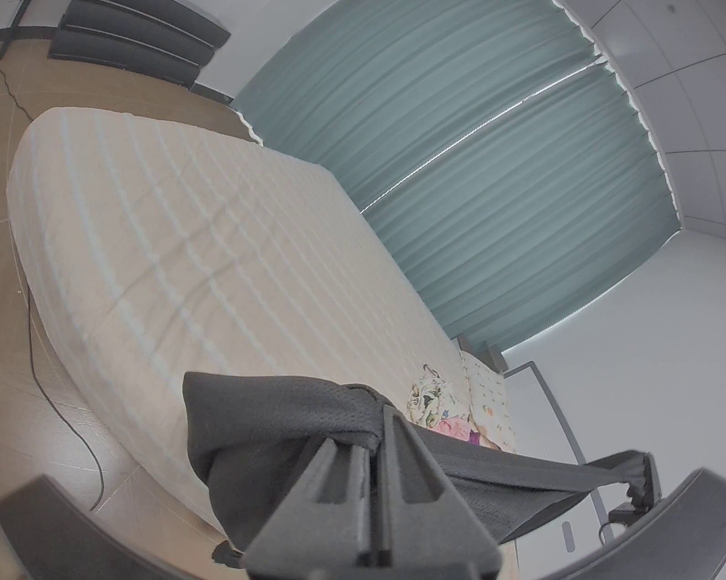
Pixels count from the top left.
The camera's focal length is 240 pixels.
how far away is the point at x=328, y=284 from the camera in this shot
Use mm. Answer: Roughly 688mm
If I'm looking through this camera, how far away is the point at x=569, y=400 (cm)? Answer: Roughly 106.7cm
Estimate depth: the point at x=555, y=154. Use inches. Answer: Roughly 50.3in
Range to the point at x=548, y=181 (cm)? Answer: Roughly 136.6cm
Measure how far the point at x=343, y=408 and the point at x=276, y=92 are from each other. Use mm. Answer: Roughly 2468mm
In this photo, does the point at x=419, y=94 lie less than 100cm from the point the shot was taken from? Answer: No
